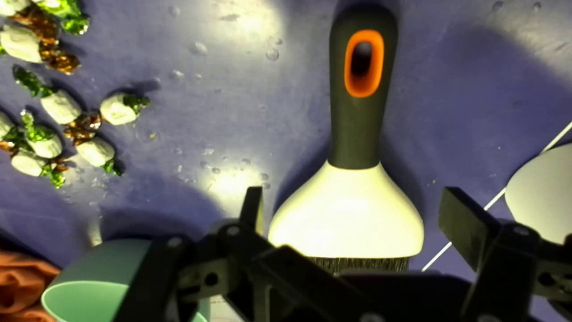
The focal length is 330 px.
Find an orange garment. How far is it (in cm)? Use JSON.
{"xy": [28, 274], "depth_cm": 39.9}
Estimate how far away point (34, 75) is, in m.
0.227
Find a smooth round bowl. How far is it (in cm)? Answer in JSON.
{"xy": [82, 296], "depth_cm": 37.8}
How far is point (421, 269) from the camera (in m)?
0.375
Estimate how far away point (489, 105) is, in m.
0.223
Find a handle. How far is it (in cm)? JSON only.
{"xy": [364, 26], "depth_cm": 17.3}
